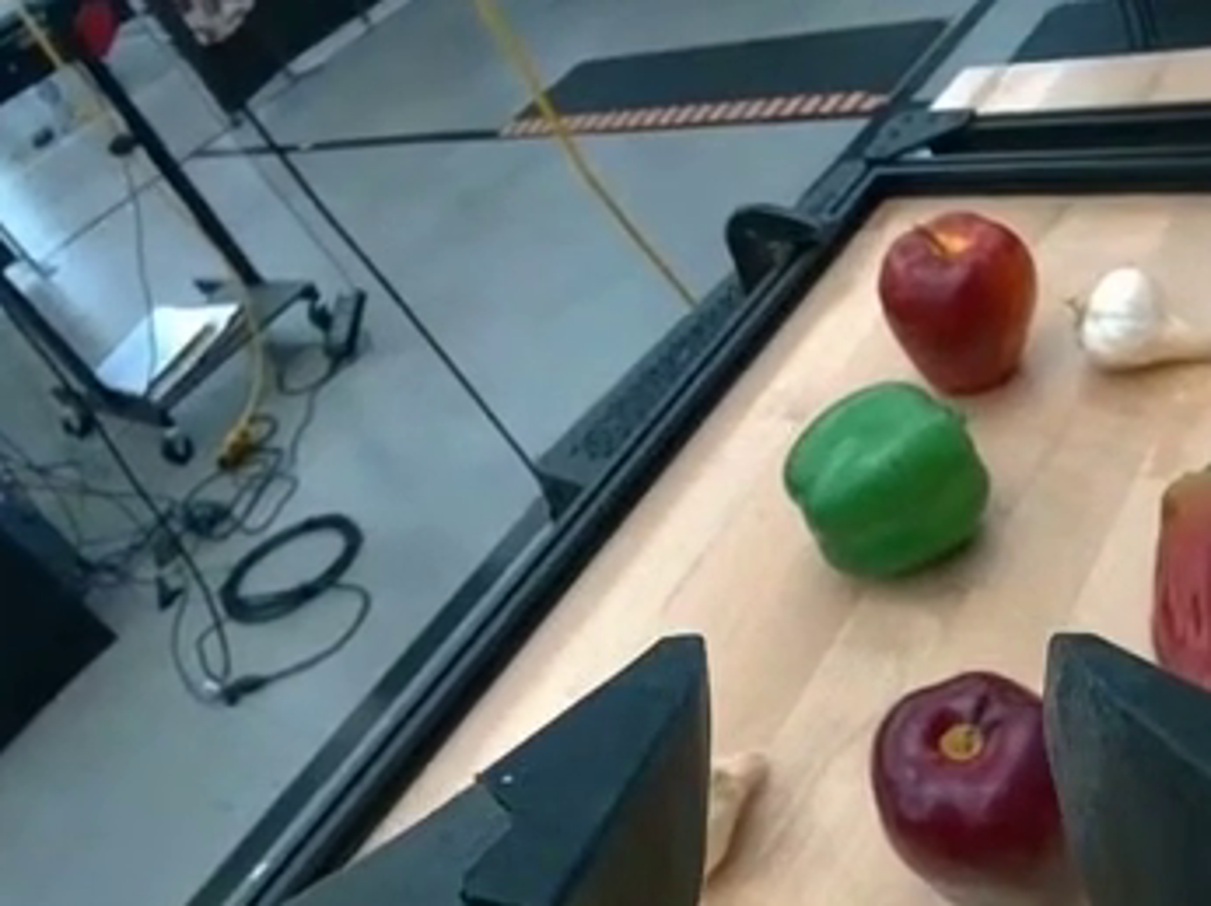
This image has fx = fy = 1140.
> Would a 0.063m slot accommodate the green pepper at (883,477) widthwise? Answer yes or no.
no
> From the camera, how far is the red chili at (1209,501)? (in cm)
44.6cm
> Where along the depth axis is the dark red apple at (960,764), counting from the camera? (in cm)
34.7cm
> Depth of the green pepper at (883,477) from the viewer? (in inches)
18.9in
